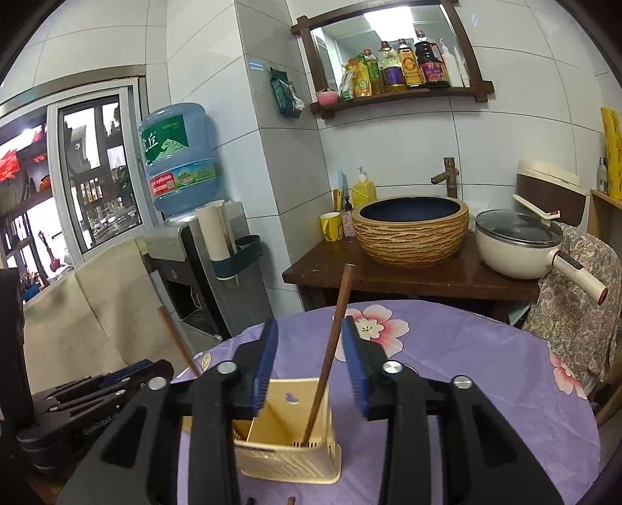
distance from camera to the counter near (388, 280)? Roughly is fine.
62 cm

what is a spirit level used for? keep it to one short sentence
it's used to check whether a surface is perfectly horizontal or vertical.

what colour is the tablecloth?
light purple

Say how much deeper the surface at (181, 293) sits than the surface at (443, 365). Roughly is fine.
57 cm

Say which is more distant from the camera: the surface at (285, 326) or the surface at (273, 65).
the surface at (273, 65)

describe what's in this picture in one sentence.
black gripper jaws reach over a flowery tablecloth toward a plastic holder with wooden sticks in it, with a round basin, a lidded pan and a water dispenser against a tiled wall behind.

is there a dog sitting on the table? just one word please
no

